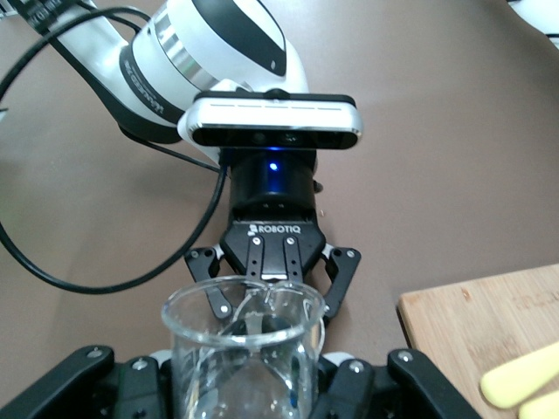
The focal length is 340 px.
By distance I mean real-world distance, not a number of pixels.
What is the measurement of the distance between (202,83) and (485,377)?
0.313 m

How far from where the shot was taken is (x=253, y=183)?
0.266 metres

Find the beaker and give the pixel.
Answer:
[243,358]

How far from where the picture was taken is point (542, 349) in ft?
0.788

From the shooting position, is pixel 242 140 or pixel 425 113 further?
pixel 425 113

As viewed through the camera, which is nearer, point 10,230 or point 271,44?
point 271,44

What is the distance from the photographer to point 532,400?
22.4cm

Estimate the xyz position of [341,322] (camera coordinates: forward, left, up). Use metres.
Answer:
(0.298, -0.053, -0.099)

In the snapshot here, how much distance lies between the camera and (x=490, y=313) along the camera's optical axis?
265 millimetres

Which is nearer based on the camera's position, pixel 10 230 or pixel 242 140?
pixel 242 140

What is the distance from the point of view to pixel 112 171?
1.561 feet

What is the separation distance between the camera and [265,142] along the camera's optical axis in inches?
9.67

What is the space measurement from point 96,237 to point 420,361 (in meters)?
0.400

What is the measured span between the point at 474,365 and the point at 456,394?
7.40 inches

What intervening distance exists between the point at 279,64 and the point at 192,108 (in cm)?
10.6

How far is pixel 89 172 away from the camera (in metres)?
0.483

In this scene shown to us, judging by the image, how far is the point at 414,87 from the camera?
483mm

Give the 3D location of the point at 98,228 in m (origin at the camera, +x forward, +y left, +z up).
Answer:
(0.413, 0.225, -0.021)
